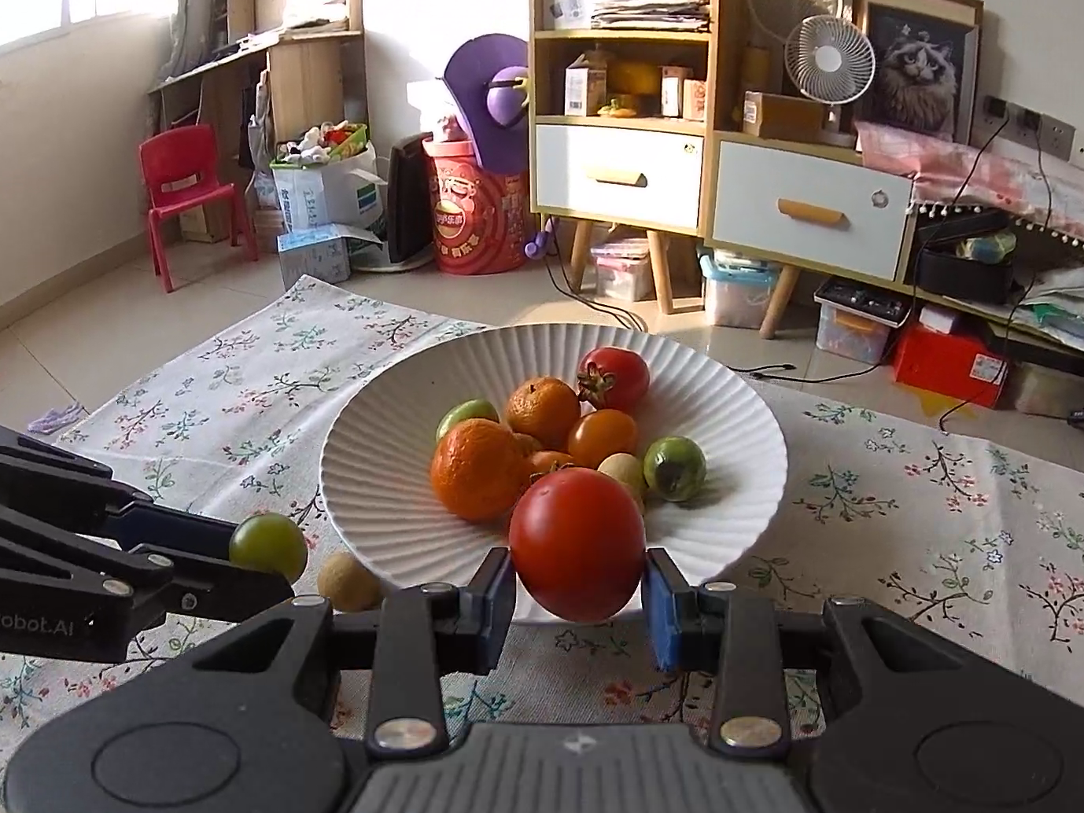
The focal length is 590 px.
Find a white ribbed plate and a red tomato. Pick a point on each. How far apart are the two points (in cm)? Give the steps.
White ribbed plate: at (386, 515), depth ≈ 22.8 cm
Red tomato: at (579, 543), depth ≈ 12.8 cm
Difference across the image ≈ 7.8 cm
Depth difference = 22.8 - 12.8 = 10.0 cm
Distance = √(difference across the image² + depth difference²) = √(7.8² + 10.0²) = 12.7 cm
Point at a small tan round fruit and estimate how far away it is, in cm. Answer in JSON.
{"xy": [347, 582], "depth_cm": 21.4}
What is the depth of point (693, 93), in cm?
102.0
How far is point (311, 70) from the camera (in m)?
1.40
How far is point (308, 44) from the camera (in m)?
1.33
